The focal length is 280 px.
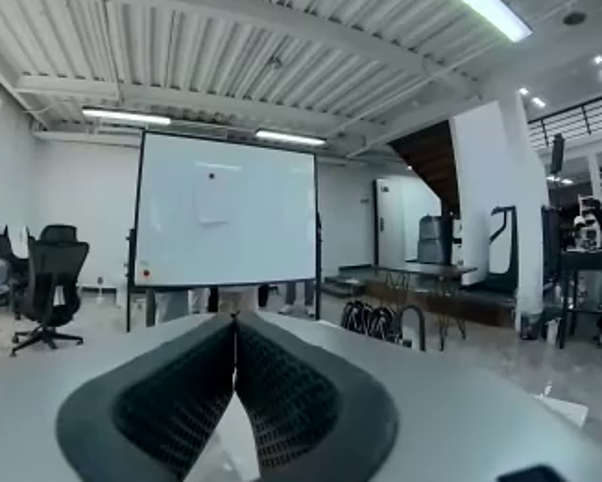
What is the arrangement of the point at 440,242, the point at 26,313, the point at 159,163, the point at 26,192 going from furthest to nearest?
the point at 440,242
the point at 26,192
the point at 26,313
the point at 159,163

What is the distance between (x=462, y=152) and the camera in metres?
3.66

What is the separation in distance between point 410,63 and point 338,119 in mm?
1791

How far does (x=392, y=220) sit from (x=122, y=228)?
17.863 ft

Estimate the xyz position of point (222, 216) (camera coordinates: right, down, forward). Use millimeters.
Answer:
(-464, -135, 1618)

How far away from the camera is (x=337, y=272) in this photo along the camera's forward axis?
5.96m

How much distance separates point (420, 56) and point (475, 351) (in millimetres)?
2974

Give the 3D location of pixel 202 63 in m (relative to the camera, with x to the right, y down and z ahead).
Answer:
(-1.017, -1.885, 2.455)

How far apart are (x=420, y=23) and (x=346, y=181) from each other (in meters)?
4.03

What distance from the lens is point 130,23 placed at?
1.64 meters

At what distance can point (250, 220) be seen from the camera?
1.72 m

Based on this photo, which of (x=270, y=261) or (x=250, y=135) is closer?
(x=270, y=261)

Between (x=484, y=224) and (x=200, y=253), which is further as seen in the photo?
(x=484, y=224)

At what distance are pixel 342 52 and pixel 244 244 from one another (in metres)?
2.21

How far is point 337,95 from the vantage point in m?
3.43

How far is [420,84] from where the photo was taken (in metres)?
2.71

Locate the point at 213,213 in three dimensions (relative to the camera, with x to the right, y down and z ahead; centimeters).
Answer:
(-51.2, -15.3, 158.4)

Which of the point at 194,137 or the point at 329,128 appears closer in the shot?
the point at 194,137

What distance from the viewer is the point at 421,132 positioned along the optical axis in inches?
174.48

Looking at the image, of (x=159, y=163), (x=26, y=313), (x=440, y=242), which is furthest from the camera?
(x=440, y=242)

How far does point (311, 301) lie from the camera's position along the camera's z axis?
13.539 ft

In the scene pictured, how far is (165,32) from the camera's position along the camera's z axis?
1855 mm

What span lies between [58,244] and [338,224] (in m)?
5.00
